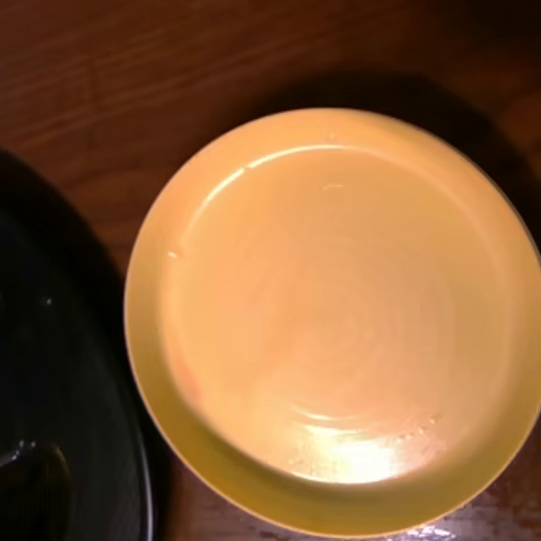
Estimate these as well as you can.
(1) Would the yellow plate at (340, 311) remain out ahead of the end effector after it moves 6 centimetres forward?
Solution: Yes
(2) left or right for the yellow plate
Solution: Right
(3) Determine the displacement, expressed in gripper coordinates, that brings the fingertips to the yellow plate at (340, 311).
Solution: 1.2 centimetres to the right, then 3.8 centimetres down, then 14.0 centimetres forward
